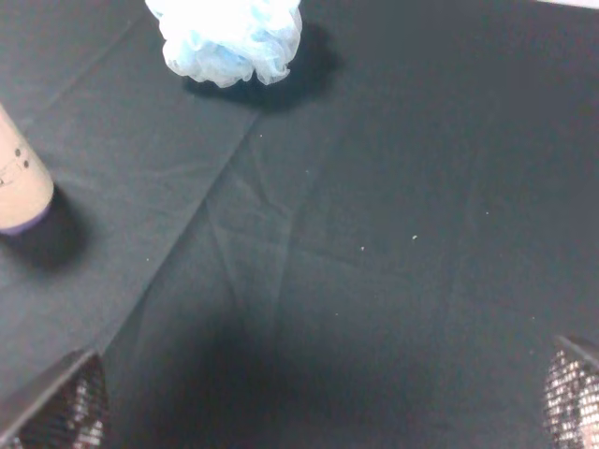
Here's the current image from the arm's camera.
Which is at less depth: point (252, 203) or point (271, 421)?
point (271, 421)
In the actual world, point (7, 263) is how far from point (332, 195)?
25.8 cm
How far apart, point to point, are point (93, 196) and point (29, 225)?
5.4 cm
